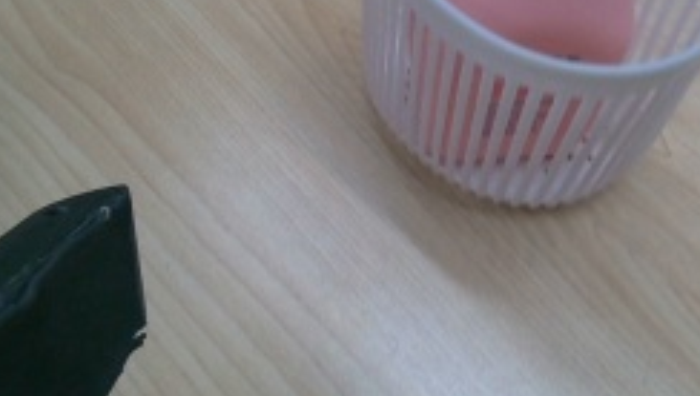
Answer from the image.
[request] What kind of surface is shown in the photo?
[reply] The surface is a light wood-grain tabletop or similar flat surface.
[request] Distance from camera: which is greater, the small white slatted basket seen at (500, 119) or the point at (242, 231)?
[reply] The point at (242, 231).
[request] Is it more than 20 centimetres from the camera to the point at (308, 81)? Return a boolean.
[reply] True
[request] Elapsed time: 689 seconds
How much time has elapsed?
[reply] The elapsed time is 689 seconds.
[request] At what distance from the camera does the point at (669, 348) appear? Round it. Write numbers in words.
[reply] Twenty-one centimetres.
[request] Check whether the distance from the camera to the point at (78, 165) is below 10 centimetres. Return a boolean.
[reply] False
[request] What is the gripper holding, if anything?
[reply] Nothing that can be seen
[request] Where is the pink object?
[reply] Inside the white slatted basket
